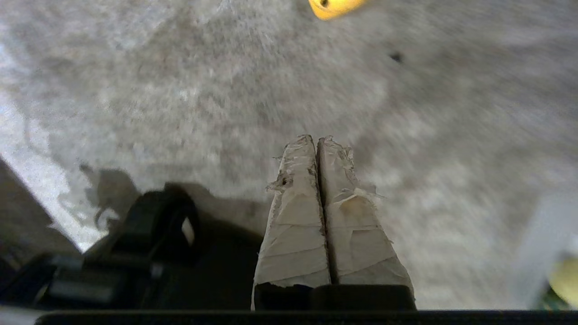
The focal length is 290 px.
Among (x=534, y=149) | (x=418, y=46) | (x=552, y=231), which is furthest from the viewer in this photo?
(x=552, y=231)

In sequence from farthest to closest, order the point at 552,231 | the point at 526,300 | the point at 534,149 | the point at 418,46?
the point at 526,300 > the point at 552,231 > the point at 534,149 > the point at 418,46

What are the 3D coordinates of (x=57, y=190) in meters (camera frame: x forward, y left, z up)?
(0.600, 0.483, -0.054)

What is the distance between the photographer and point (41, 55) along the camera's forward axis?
420 millimetres

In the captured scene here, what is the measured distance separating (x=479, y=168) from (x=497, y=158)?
0.02 m

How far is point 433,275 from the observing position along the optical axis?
0.53m

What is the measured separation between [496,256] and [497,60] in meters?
0.33

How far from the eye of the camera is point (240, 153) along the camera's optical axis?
453 millimetres

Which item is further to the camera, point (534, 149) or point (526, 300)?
point (526, 300)

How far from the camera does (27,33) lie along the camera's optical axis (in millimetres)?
403

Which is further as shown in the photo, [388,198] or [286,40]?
[388,198]

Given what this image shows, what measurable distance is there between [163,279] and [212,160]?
0.19 m

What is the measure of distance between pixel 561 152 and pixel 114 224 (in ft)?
2.57

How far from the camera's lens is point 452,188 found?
41.5cm

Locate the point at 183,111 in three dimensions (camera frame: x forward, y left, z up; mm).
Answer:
(429, 157, 78)

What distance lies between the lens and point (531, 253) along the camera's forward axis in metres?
0.45

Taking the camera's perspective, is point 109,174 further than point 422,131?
Yes

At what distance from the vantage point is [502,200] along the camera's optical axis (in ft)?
1.35

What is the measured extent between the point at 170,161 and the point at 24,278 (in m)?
0.24

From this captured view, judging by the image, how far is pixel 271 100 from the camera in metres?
0.39

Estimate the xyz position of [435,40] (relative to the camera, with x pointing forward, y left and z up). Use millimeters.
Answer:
(314, -160, 136)

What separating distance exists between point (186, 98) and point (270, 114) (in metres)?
0.12

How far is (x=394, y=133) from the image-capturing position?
0.38 meters
